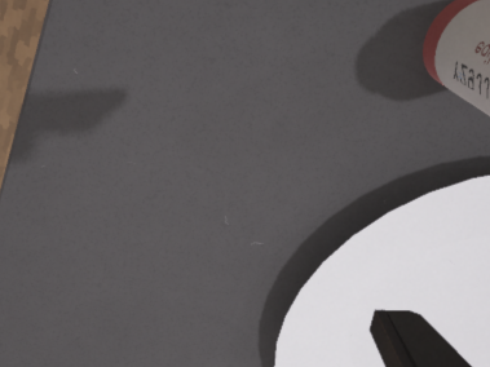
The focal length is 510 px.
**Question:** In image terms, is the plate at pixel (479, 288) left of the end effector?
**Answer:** No.

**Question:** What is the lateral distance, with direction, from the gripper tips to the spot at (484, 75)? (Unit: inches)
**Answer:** About 4.6 in right, I think.

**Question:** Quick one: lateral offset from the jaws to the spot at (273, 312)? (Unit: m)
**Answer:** Probably 0.057 m right.

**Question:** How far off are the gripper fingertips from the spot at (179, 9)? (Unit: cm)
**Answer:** Something like 19.7 cm.

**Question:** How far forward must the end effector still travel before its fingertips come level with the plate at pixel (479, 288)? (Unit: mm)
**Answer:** 195 mm from the fingertips.

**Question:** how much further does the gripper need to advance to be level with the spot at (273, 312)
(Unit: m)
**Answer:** 0.198 m from the fingertips.

